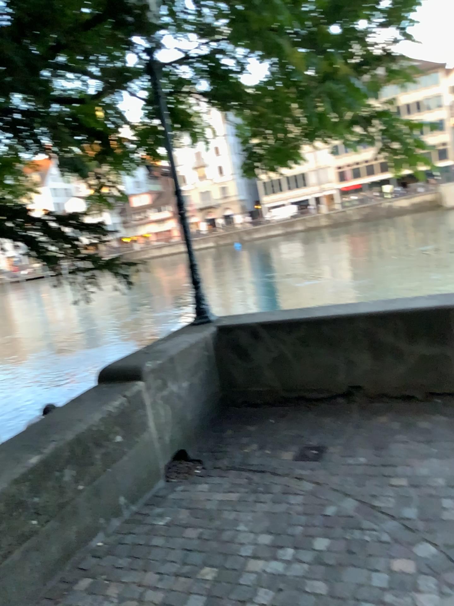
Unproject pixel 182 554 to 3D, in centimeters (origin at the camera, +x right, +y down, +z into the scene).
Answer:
(-22, 131, 255)

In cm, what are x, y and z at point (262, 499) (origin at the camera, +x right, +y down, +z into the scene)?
(22, 120, 295)

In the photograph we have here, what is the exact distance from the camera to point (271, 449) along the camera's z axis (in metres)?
3.59

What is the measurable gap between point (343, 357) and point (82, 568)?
7.93ft

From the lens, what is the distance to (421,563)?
2.16 metres

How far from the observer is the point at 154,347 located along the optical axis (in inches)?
154

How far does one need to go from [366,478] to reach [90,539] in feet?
5.29

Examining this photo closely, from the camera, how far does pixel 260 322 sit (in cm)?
436

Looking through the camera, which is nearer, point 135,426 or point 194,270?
point 135,426

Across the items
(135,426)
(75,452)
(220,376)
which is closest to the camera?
(75,452)

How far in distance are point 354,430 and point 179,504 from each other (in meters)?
1.34

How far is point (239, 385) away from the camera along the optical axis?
452cm

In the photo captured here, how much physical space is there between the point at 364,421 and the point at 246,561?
1.63 meters

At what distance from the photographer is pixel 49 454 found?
2572 mm

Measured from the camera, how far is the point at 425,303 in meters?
3.76

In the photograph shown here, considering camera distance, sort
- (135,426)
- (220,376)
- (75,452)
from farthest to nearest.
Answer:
1. (220,376)
2. (135,426)
3. (75,452)

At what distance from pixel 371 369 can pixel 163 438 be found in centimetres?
171

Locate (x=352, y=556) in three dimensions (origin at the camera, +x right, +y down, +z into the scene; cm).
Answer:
(58, 119, 228)

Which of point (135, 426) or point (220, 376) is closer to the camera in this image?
point (135, 426)

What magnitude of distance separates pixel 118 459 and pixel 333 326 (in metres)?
1.96

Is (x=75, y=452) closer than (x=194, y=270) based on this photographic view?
Yes

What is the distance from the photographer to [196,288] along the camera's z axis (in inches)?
186

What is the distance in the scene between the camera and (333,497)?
282 centimetres
